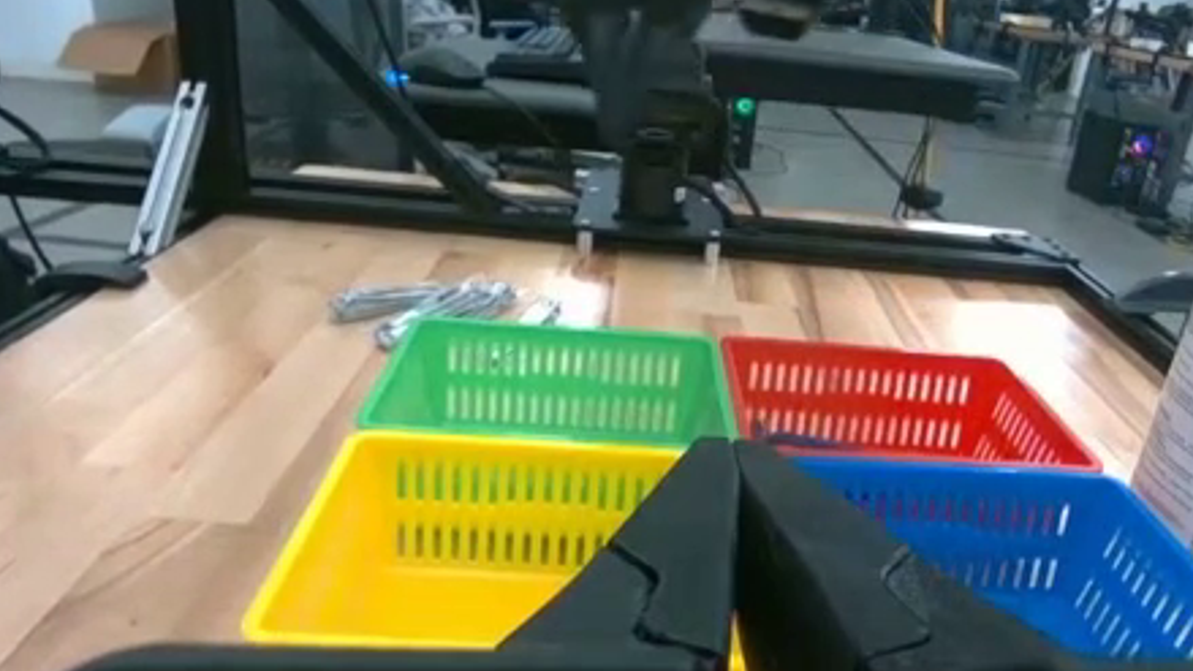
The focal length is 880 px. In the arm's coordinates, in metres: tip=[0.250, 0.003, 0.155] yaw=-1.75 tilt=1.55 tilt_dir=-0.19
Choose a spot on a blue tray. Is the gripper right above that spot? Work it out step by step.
Blue tray: at (1044, 536)
Spot straight below the gripper: below the picture
Gap right in the picture ≈ 0.160 m
Gap up in the picture ≈ 0.205 m
Picture right, in the arm's axes = (cos(yaw), sin(yaw)) = (cos(-1.75), sin(-1.75)) = (-0.178, -0.984)
Picture up, in the arm's axes = (-sin(yaw), cos(yaw)) = (0.984, -0.178)
Move = gap right · picture right + gap up · picture up = 0.160 · (-0.178, -0.984) + 0.205 · (0.984, -0.178) = (0.173, -0.194) m
Goal = tip + move = (0.250, 0.003) + (0.173, -0.194) = (0.423, -0.191) m
Distance to move = √(0.173² + (-0.194)²) = 0.260 m
Lined up (within 0.02 m)? 0.260 ≥ 0.02, so no
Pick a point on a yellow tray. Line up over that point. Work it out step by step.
Yellow tray: at (455, 522)
Spot straight below the gripper: below the picture
Gap right in the picture ≈ -0.077 m
Gap up in the picture ≈ 0.193 m
Picture right, in the arm's axes = (cos(yaw), sin(yaw)) = (cos(-1.75), sin(-1.75)) = (-0.178, -0.984)
Picture up, in the arm's axes = (-sin(yaw), cos(yaw)) = (0.984, -0.178)
Move = gap right · picture right + gap up · picture up = -0.077 · (-0.178, -0.984) + 0.193 · (0.984, -0.178) = (0.204, 0.041) m
Goal = tip + move = (0.250, 0.003) + (0.204, 0.041) = (0.454, 0.044) m
Distance to move = √(0.204² + 0.041²) = 0.208 m
Lined up already (within 0.02 m)? 0.208 ≥ 0.02, so no
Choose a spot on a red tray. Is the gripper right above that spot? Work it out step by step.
Red tray: at (827, 397)
Spot straight below the gripper: below the picture
Gap right in the picture ≈ 0.090 m
Gap up in the picture ≈ 0.316 m
Picture right, in the arm's axes = (cos(yaw), sin(yaw)) = (cos(-1.75), sin(-1.75)) = (-0.178, -0.984)
Picture up, in the arm's axes = (-sin(yaw), cos(yaw)) = (0.984, -0.178)
Move = gap right · picture right + gap up · picture up = 0.090 · (-0.178, -0.984) + 0.316 · (0.984, -0.178) = (0.295, -0.145) m
Goal = tip + move = (0.250, 0.003) + (0.295, -0.145) = (0.545, -0.142) m
Distance to move = √(0.295² + (-0.145)²) = 0.329 m
Lined up (within 0.02 m)? 0.329 ≥ 0.02, so no
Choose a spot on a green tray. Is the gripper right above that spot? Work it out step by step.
Green tray: at (485, 378)
Spot straight below the gripper: below the picture
Gap right in the picture ≈ -0.086 m
Gap up in the picture ≈ 0.309 m
Picture right, in the arm's axes = (cos(yaw), sin(yaw)) = (cos(-1.75), sin(-1.75)) = (-0.178, -0.984)
Picture up, in the arm's axes = (-sin(yaw), cos(yaw)) = (0.984, -0.178)
Move = gap right · picture right + gap up · picture up = -0.086 · (-0.178, -0.984) + 0.309 · (0.984, -0.178) = (0.319, 0.030) m
Goal = tip + move = (0.250, 0.003) + (0.319, 0.030) = (0.569, 0.033) m
Distance to move = √(0.319² + 0.030²) = 0.320 m
Lined up (within 0.02 m)? 0.320 ≥ 0.02, so no
